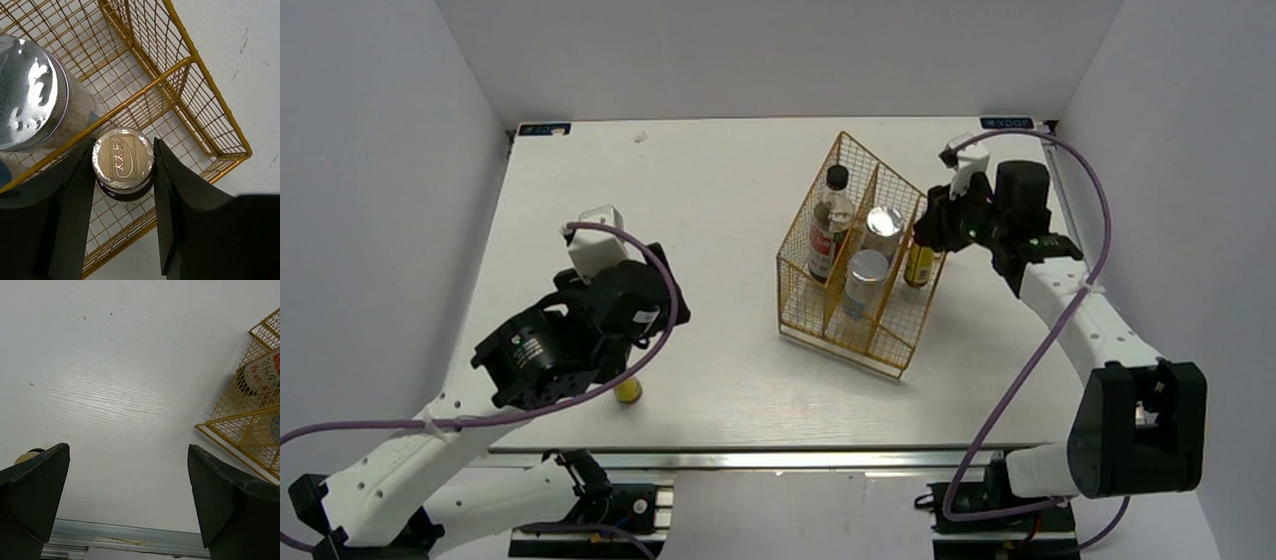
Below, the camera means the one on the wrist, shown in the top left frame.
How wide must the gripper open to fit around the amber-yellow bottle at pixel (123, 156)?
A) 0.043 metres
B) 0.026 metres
B
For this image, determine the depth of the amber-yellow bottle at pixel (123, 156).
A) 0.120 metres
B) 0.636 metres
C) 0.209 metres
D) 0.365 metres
A
